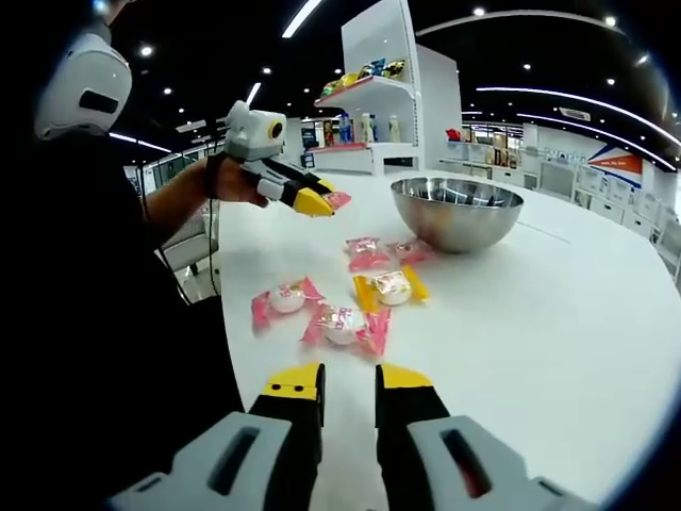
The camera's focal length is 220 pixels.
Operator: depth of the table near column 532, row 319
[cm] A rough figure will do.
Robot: It's roughly 17 centimeters from the lens.
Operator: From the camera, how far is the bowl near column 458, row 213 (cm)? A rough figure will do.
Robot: That's 22 centimeters.
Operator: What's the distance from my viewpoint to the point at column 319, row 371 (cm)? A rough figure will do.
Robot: Around 9 centimeters.
